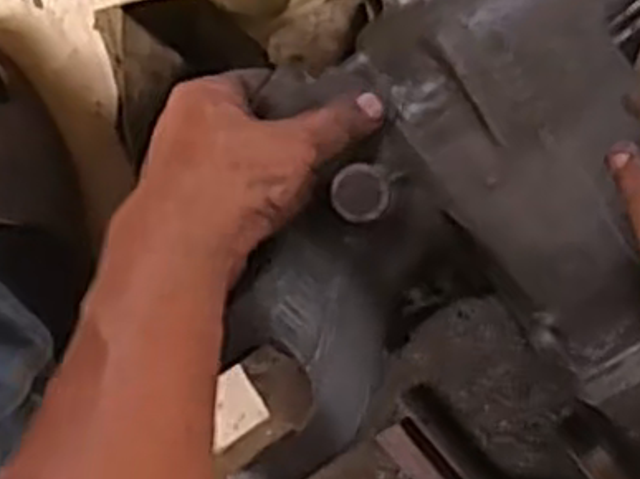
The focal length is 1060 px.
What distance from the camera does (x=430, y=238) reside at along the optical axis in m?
0.51

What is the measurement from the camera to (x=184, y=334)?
0.40m

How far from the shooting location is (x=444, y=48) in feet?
1.70

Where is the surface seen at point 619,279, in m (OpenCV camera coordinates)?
(0.141, 0.019, 0.483)

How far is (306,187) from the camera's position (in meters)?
0.47

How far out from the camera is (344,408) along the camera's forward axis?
1.506 ft

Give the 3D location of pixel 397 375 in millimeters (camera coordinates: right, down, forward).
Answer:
(49, 83, 642)

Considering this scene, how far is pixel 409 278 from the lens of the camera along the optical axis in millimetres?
505

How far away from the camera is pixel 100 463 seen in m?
0.34

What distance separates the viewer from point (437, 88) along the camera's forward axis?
519 mm

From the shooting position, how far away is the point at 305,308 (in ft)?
1.55
